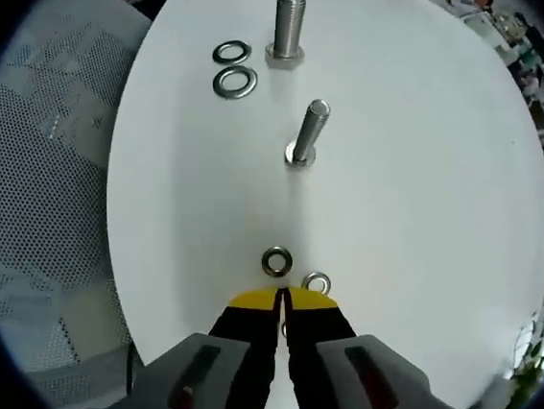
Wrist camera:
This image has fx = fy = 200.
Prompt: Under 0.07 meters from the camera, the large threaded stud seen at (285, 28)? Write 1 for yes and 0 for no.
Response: 0

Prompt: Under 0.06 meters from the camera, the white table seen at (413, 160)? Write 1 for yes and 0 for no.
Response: 0

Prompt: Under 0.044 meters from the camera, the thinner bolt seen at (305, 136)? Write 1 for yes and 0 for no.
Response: 0

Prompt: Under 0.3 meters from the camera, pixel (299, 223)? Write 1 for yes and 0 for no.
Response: 1

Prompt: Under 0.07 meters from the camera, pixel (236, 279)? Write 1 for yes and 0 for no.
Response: 0

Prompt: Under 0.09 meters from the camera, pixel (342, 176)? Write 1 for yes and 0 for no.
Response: 0

